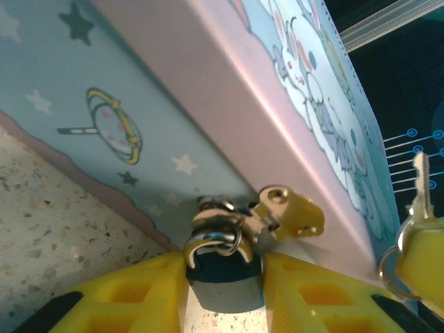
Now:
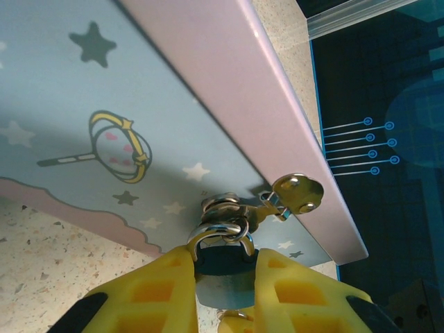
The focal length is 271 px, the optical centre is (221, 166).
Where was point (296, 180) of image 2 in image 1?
moved
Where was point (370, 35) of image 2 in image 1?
[398, 46]
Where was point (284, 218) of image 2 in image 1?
moved
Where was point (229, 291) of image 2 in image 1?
moved
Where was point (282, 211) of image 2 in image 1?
moved
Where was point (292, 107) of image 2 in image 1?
moved
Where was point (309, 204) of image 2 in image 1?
moved
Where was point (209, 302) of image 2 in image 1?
moved
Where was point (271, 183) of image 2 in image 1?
moved
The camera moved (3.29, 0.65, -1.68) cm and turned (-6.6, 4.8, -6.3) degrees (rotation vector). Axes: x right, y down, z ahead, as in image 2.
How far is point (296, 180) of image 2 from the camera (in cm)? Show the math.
Same point in image 1: it moved, so can't triangulate
Depth ≈ 7.7 cm
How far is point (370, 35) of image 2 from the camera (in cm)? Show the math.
Same point in image 1: (398, 46)
Lens distortion: small
With the camera's turn undone = (398, 46) rotated by (6.6, -4.8, 6.3) degrees = (389, 34)
Disparity in x = 389 - 370 = 19 px
Pixels from centre = 389 - 221 = 168 px
Depth = (focal length * move right - pixels from centre * move ahead) / disparity = (271 * 3.29 - 168 * (-1.68)) / 19 = (891.59 - (-282.24)) / 19 = 1173.83 / 19 = 61.8 cm
